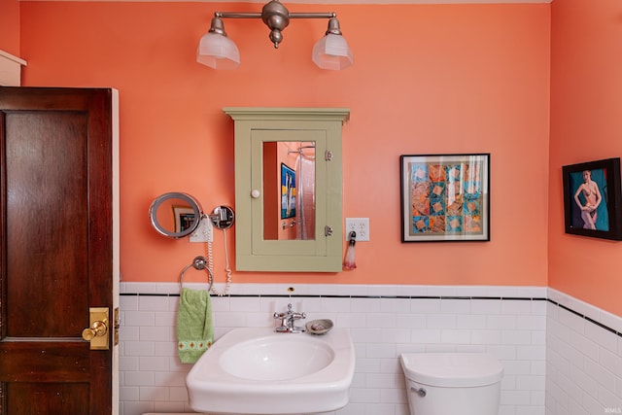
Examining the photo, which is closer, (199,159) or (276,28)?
(276,28)

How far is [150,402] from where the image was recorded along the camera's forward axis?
1572mm

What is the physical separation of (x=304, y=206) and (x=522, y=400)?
4.49 feet

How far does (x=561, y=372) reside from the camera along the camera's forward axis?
1.44 metres

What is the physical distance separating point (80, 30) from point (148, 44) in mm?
329

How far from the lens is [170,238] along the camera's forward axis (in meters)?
1.58

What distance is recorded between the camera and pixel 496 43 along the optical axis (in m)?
1.53

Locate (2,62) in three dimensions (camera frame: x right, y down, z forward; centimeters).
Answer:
(-136, -64, 144)

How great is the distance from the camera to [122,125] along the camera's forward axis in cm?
157

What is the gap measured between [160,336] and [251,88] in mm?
1262

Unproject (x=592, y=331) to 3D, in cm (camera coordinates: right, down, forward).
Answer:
(109, 48, 127)

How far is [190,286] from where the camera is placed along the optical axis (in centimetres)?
157

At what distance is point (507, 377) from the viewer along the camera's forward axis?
1543mm

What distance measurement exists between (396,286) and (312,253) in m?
0.43

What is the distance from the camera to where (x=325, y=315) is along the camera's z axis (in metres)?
1.56

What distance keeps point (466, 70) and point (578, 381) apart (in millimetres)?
1412

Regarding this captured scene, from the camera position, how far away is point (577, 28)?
1345 mm

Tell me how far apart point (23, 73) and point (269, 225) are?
4.51ft

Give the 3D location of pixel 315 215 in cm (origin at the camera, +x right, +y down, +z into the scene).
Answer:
(2, 4, 151)
